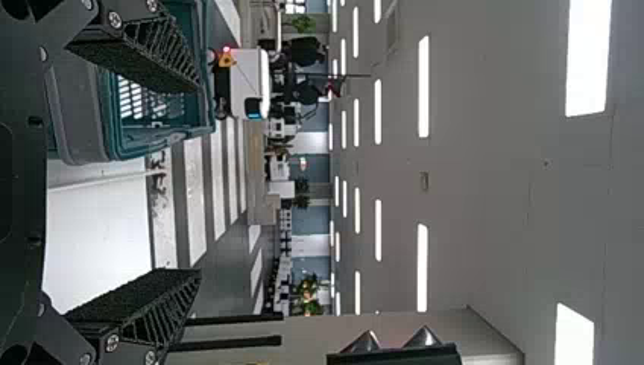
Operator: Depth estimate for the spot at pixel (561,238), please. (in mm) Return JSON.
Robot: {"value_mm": 2070}
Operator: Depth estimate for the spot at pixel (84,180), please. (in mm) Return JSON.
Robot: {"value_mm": 407}
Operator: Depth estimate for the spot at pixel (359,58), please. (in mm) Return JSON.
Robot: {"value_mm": 8187}
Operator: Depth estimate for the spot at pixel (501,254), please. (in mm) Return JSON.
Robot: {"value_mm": 2693}
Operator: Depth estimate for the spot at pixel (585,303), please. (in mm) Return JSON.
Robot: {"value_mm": 1899}
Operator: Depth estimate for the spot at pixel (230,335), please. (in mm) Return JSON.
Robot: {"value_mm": 2788}
